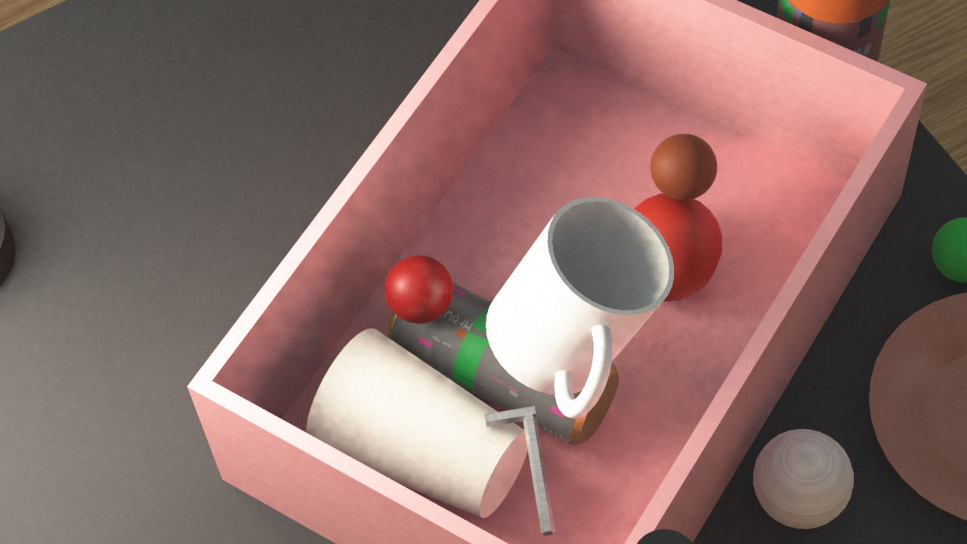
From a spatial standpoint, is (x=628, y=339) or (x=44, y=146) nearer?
(x=628, y=339)

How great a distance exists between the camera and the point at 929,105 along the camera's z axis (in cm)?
205.4

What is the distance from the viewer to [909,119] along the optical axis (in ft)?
3.910

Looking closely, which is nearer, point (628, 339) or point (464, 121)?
point (628, 339)

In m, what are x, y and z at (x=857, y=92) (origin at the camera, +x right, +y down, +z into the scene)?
(0.223, -0.107, 1.219)

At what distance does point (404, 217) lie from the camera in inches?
49.73

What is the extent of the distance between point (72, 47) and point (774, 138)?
47.6 cm

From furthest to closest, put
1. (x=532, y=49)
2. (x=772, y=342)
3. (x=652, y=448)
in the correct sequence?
(x=532, y=49) > (x=652, y=448) > (x=772, y=342)

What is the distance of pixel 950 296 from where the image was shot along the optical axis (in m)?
1.237

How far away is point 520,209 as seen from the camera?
1.301 metres

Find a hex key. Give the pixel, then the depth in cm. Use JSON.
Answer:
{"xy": [534, 457], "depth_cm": 113.3}

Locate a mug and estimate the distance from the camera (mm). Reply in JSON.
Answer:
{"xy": [564, 322], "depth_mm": 1103}

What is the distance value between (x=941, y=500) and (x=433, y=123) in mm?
372

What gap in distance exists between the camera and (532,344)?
1129 mm

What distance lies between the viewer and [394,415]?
3.774 feet

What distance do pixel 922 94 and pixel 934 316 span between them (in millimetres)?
137

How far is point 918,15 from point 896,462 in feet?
3.356

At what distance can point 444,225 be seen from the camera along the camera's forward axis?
51.07 inches

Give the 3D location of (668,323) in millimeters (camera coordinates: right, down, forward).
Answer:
(113, 31, 1253)
